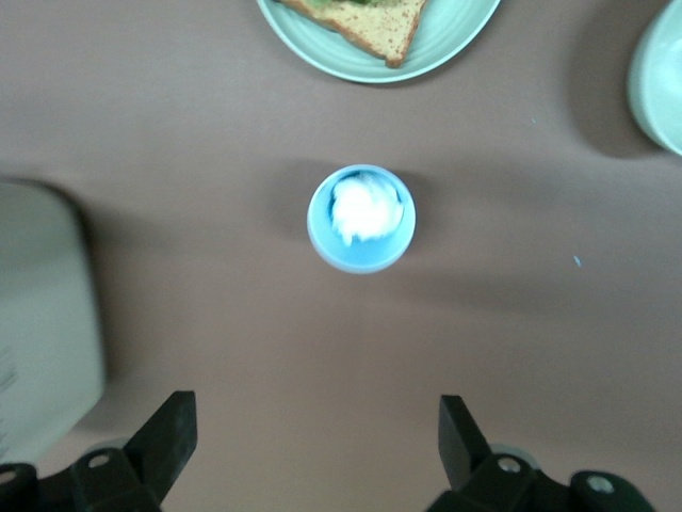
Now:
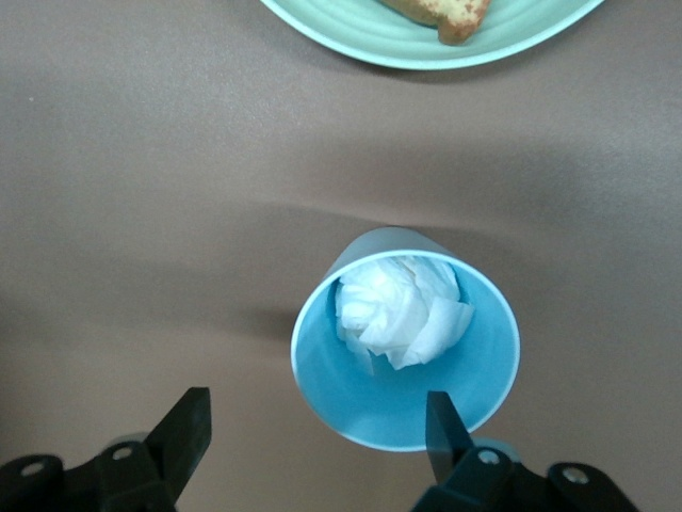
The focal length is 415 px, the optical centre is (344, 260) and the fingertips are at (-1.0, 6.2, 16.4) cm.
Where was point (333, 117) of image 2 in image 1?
[330, 108]
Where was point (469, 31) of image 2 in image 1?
[398, 63]
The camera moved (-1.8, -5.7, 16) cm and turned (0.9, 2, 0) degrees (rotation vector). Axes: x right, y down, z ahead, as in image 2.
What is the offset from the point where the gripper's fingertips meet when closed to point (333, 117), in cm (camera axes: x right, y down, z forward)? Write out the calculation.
In image 1: (330, 108)
Lens distortion: small, but there's too little parallax to triangulate reliably
Estimated depth ~ 19.8 cm
Right of the camera = (x - centre x) * depth / focal length = (333 - 344) * 19.8 / 415 = -0.5 cm
Down from the camera = (y - centre y) * depth / focal length = (117 - 260) * 19.8 / 415 = -6.8 cm
Offset = (right, down, depth) - fingertips = (-0.5, -6.8, 19.8) - (-1.0, 6.2, 16.4) = (0.5, -13.0, 3.4) cm
Between the fingers? no
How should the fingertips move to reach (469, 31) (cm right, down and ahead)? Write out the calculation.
In image 1: (398, 63)
Lens distortion: small
Corrected for the turn = (398, 63) rotated by (-0.9, -2, 0) degrees = (383, 72)
Shift in x = 383 - 469 = -86 px
Pixels from centre = 383 - 344 = 39 px
Depth = (focal length * move right - pixels from centre * move ahead) / shift = (415 * (-1.8) - 39 * 16) / (-86) = (-747 - 624) / (-86) = -1371 / (-86) = 15.9 cm
Right of the camera ~ 4.9 cm
Down from the camera ~ -8.9 cm
Offset = (right, down, depth) - fingertips = (4.9, -8.9, 15.9) - (-1.0, 6.2, 16.4) = (5.9, -15.1, -0.5) cm
Between the fingers? no
